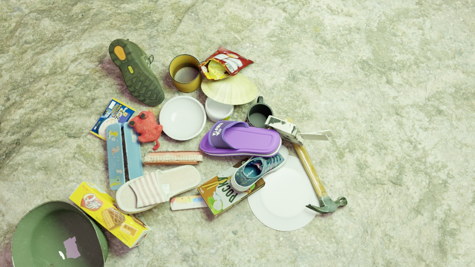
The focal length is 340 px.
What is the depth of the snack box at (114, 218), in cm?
99.4
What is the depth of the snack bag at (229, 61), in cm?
111.2
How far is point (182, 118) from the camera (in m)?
1.09
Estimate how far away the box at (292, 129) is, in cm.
101.7
